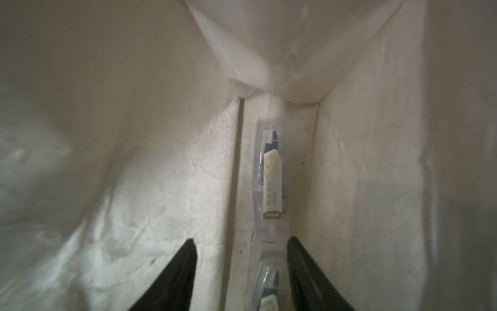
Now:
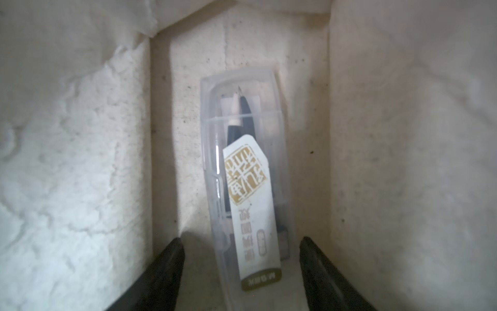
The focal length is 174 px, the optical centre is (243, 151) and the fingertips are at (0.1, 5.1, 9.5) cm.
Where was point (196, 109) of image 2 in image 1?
[251, 133]
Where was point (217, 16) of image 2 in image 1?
[266, 92]
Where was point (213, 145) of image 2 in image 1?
[259, 150]
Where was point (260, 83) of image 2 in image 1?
[282, 125]
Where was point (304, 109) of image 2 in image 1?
[301, 141]
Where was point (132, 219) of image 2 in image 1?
[229, 176]
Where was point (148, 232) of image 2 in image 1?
[232, 183]
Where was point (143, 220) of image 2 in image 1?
[232, 177]
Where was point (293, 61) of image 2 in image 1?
[299, 118]
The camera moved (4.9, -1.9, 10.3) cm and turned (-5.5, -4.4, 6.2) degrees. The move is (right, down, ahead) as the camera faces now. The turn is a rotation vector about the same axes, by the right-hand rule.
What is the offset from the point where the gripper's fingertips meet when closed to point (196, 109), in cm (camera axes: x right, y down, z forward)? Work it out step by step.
Match in image 1: (251, 133)
Lens distortion: small
Corrected for the turn = (251, 133) rotated by (5.5, 4.4, -6.2) degrees = (262, 114)
Parallax in x = 262 - 196 = 66 px
Pixels from centre = 262 - 243 = 19 px
Depth = (focal length * move right - pixels from centre * move ahead) / parallax = (174 * 4.9 - 19 * 10.3) / 66 = (852.6 - 195.7) / 66 = 656.9 / 66 = 10.0 cm
Right of the camera ≈ -2.7 cm
Down from the camera ≈ -2.2 cm
From the fingertips = (right, down, depth) - fingertips = (-2.7, -2.2, 10.0) - (0.1, 5.1, 9.5) = (-2.8, -7.3, 0.5) cm
Between the fingers? no
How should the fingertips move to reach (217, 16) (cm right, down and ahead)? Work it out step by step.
Match in image 1: (266, 92)
Lens distortion: small
Corrected for the turn = (266, 92) rotated by (5.5, 4.4, -6.2) degrees = (273, 69)
Parallax in x = 273 - 217 = 56 px
Pixels from centre = 273 - 243 = 30 px
Depth = (focal length * move right - pixels from centre * move ahead) / parallax = (174 * 4.9 - 30 * 10.3) / 56 = (852.6 - 309) / 56 = 543.6 / 56 = 9.7 cm
Right of the camera ≈ -1.4 cm
Down from the camera ≈ -7.0 cm
From the fingertips = (right, down, depth) - fingertips = (-1.4, -7.0, 9.7) - (0.1, 5.1, 9.5) = (-1.5, -12.1, 0.2) cm
Between the fingers? no
